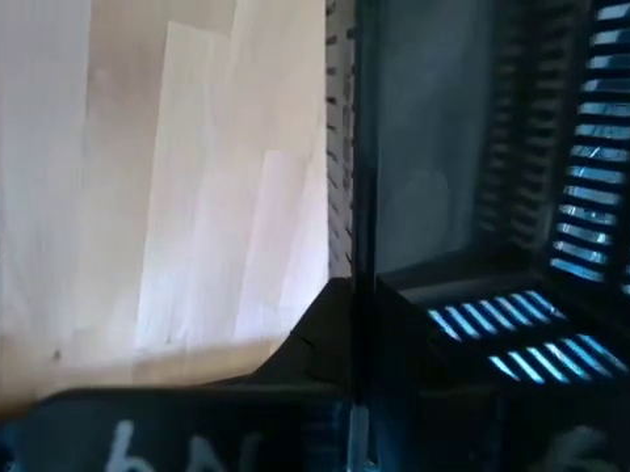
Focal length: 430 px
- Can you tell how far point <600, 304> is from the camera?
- around 191 millimetres
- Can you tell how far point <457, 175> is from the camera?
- around 199 millimetres
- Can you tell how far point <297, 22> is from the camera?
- around 338 millimetres
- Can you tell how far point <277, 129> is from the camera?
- around 363 millimetres
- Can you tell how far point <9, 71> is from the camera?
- around 241 millimetres
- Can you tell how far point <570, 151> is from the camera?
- around 205 millimetres
